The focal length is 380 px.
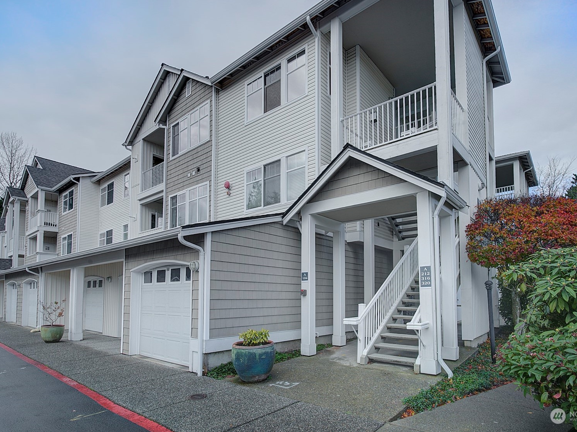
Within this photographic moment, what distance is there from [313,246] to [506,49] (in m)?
26.7

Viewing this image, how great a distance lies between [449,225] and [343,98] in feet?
17.5

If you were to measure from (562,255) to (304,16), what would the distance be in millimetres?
9185

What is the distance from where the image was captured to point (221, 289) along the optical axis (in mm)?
8036

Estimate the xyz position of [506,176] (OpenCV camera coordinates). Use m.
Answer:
(10.98, -1.97, 18.80)

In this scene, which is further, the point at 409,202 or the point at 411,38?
the point at 411,38

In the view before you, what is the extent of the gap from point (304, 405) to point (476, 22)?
11044 millimetres

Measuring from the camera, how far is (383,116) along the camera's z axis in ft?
41.4

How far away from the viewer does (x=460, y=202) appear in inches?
319

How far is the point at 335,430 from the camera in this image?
4.74 m

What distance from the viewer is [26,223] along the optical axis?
30.0 m

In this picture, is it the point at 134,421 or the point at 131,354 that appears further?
the point at 131,354

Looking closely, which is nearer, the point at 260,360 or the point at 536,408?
the point at 536,408

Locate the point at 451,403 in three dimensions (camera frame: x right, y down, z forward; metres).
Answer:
(2.40, 2.77, 5.52)

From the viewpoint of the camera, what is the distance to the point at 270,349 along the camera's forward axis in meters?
7.11

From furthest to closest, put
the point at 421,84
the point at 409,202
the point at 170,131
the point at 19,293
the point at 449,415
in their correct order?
1. the point at 19,293
2. the point at 170,131
3. the point at 421,84
4. the point at 409,202
5. the point at 449,415

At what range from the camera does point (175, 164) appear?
16179 millimetres

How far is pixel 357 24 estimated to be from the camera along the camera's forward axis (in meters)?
11.0

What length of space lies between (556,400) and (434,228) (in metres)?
3.91

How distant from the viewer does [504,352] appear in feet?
13.6

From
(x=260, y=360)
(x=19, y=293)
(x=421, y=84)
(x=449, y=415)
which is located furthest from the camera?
(x=19, y=293)

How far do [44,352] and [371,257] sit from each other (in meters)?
10.0

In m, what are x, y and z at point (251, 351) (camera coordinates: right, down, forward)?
(-0.67, 2.49, 6.97)
